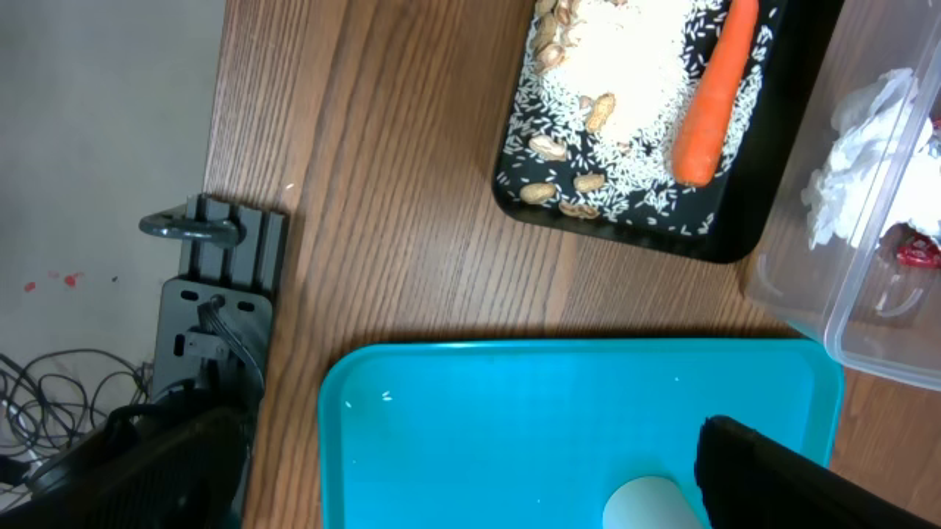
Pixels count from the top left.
[INFO] finger alignment to the orange carrot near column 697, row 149: 14.8 cm right and 0.4 cm up.
[INFO] the teal tray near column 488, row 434 distance along gripper axis: 20.8 cm.
[INFO] the teal tray side-to-side offset from the fingertips: 1.3 cm right.
[INFO] the orange carrot forward separation from fingertips along the gripper's pointing direction: 24.4 cm.
